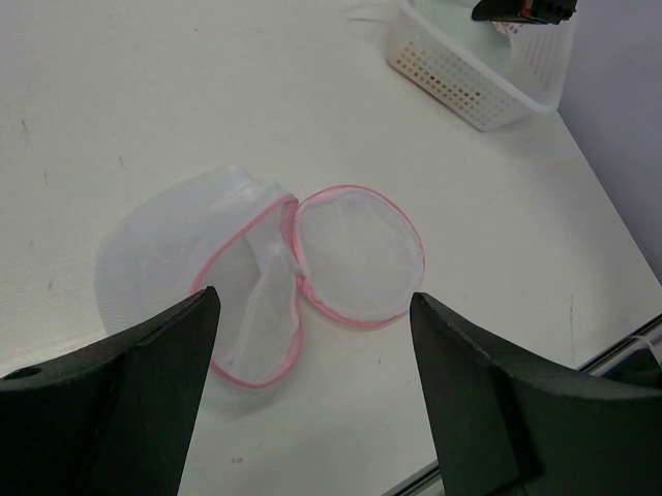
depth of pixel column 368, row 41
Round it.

60 cm

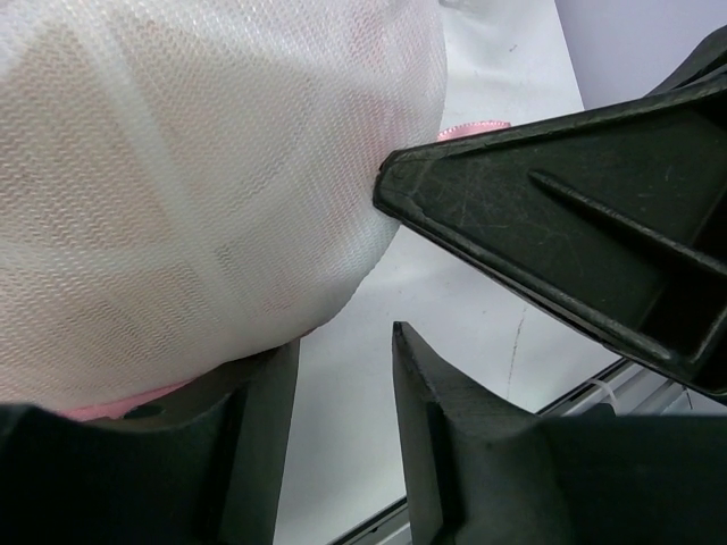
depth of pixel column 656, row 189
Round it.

10 cm

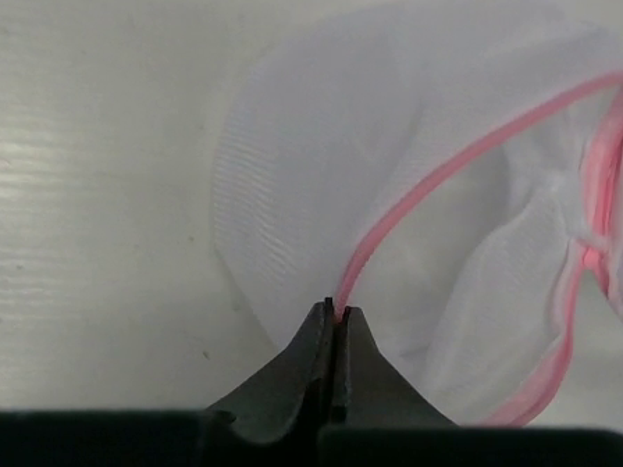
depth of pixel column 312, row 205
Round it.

26 cm

